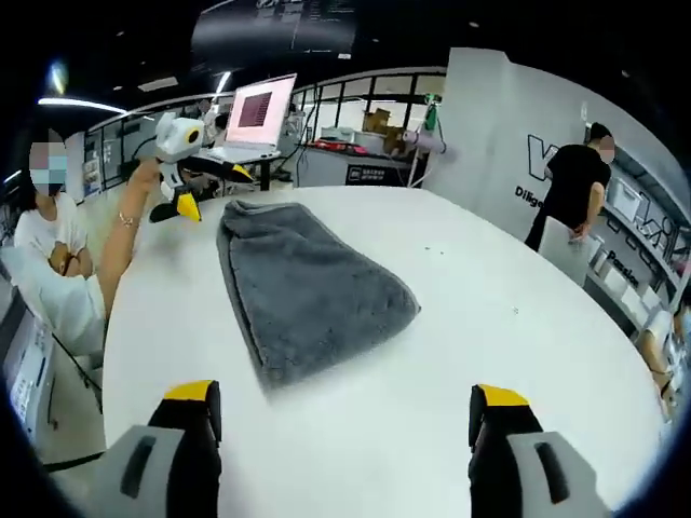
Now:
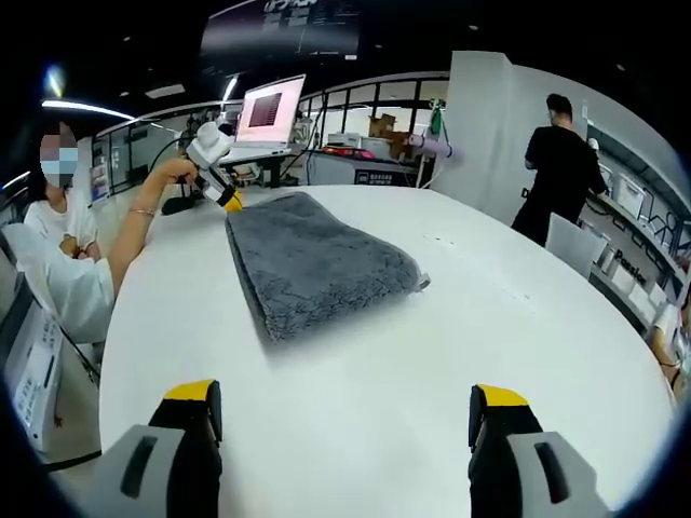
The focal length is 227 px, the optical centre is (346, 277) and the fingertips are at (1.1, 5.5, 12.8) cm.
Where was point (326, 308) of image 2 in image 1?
[323, 355]
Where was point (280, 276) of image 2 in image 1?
[276, 316]
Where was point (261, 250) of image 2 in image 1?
[257, 280]
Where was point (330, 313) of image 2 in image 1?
[328, 358]
